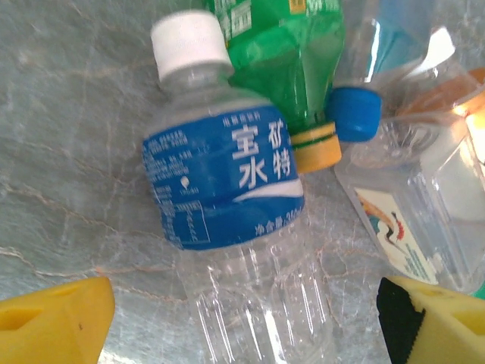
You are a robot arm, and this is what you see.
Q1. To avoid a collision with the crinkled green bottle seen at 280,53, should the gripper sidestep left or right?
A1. left

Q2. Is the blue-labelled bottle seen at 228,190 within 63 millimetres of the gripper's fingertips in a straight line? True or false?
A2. true

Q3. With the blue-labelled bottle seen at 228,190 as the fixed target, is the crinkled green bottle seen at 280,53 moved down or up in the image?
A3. down

